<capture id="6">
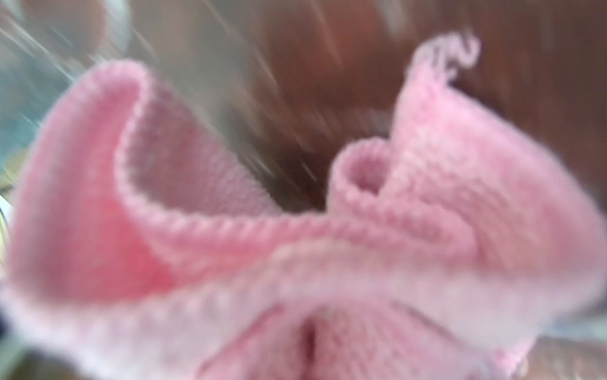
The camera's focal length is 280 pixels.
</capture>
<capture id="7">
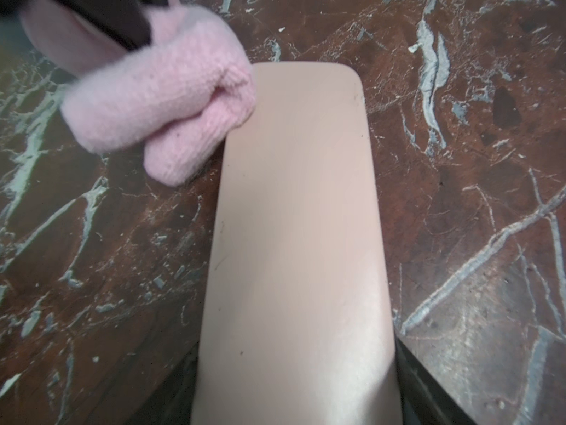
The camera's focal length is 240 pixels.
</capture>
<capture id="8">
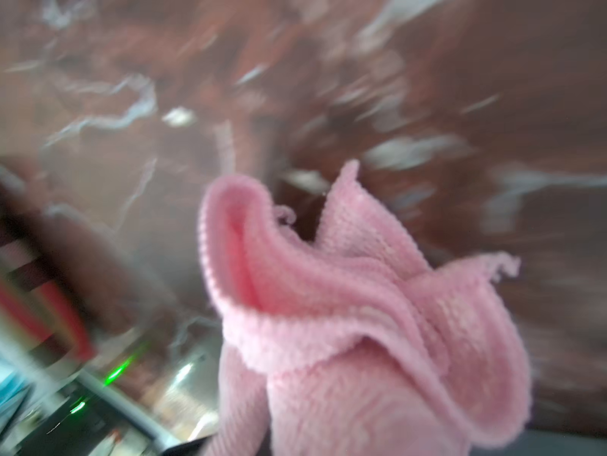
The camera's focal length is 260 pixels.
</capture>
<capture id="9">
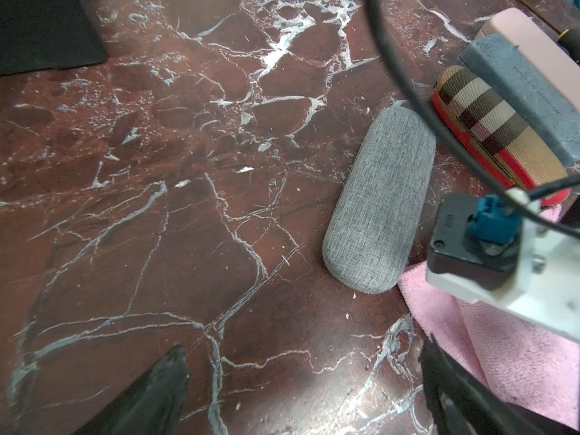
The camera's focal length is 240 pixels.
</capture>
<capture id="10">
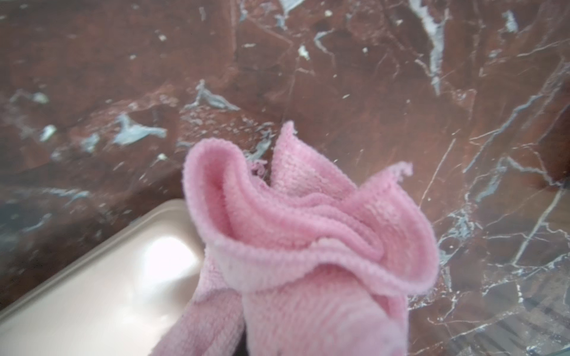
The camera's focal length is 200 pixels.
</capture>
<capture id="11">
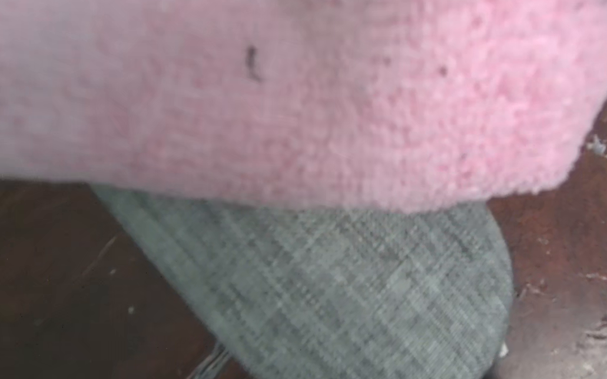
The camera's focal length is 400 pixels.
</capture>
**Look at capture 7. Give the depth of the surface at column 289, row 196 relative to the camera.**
Approx. 0.098 m.

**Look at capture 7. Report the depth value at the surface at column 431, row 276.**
Approx. 0.112 m.

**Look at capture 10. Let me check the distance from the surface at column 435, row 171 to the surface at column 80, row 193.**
Approx. 0.229 m.

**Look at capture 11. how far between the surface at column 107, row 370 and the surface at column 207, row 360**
Approx. 0.024 m.

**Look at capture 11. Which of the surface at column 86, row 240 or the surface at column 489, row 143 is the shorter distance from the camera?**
The surface at column 489, row 143.

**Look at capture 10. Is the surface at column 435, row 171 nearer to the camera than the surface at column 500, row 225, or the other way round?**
The surface at column 435, row 171.

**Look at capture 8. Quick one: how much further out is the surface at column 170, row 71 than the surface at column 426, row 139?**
Approx. 0.022 m.

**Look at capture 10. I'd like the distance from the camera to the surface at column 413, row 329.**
Approx. 0.193 m.

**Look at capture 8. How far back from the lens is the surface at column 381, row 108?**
Approx. 0.061 m.

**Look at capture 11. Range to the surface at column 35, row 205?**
Approx. 0.123 m.

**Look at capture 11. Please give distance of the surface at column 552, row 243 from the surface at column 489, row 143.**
Approx. 0.069 m.

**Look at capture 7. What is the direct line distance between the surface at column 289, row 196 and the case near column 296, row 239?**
Approx. 0.018 m.

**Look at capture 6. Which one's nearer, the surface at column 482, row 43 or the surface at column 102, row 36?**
The surface at column 482, row 43.

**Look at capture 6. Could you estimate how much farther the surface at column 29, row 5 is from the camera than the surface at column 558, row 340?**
Approx. 0.030 m.

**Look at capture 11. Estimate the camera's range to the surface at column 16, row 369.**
Approx. 0.114 m.

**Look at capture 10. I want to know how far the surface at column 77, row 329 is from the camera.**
Approx. 0.097 m.

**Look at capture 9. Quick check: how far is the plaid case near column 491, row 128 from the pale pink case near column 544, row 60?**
Approx. 0.160 m.

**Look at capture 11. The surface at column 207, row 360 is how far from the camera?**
Approx. 0.108 m.

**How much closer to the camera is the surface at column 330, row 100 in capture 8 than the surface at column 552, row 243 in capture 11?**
0.039 m.

